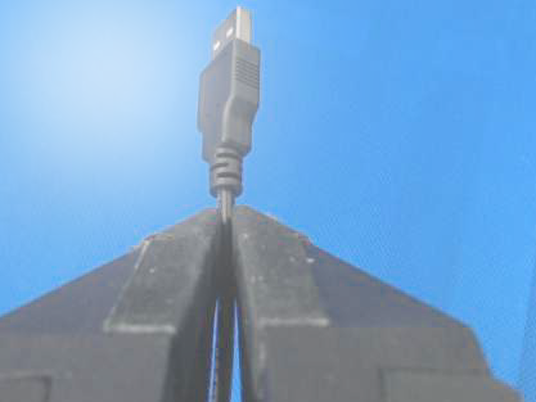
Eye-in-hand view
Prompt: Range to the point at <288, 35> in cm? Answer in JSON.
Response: {"estimate_cm": 30.6}

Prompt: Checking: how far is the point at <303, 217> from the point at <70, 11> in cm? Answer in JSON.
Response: {"estimate_cm": 11.6}

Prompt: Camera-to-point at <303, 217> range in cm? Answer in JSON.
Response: {"estimate_cm": 27.0}

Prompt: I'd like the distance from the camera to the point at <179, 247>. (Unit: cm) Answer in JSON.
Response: {"estimate_cm": 12.6}

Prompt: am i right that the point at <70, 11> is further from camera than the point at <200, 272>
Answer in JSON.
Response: {"estimate": true}

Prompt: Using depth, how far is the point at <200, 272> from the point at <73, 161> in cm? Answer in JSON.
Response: {"estimate_cm": 16.5}

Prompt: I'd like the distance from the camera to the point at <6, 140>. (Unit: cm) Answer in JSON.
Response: {"estimate_cm": 27.3}

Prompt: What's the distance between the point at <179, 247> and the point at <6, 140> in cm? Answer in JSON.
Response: {"estimate_cm": 16.6}

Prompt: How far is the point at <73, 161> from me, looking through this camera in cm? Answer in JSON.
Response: {"estimate_cm": 27.2}

